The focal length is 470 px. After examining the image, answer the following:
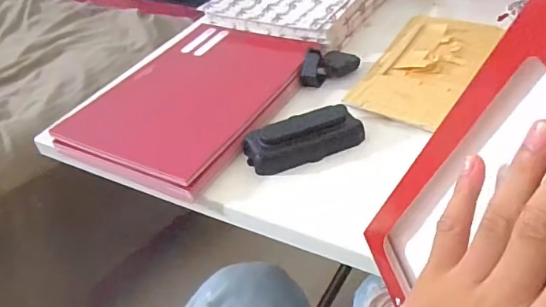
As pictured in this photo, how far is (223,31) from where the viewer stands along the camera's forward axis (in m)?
0.611

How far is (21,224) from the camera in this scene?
67.5 centimetres

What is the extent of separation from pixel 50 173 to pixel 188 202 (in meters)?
0.396

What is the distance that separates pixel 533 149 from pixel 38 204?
67.9 centimetres

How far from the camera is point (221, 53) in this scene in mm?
576

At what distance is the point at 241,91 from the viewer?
1.786 ft

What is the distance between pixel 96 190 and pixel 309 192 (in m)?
0.490

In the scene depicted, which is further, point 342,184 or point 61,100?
point 61,100

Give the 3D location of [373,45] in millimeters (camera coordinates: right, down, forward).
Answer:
(124, -133, 582)

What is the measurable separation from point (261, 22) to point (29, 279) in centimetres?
51.1

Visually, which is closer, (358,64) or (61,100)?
(358,64)

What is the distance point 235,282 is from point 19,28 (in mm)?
854

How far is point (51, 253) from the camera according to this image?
73.0 centimetres

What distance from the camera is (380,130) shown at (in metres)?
0.448

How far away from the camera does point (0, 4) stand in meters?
1.083

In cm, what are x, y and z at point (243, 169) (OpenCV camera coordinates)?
(-2.7, 1.5, 43.0)

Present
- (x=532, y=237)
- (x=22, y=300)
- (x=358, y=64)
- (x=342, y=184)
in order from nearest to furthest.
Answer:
(x=532, y=237) → (x=342, y=184) → (x=358, y=64) → (x=22, y=300)

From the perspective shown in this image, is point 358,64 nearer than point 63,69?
Yes

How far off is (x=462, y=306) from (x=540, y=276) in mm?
33

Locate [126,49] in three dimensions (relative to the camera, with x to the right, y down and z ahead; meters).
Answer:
(-0.270, -0.191, 0.872)

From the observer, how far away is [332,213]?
395mm

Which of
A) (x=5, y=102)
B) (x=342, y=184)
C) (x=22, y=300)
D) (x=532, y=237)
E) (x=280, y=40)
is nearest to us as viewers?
(x=532, y=237)

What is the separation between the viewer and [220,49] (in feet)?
1.903
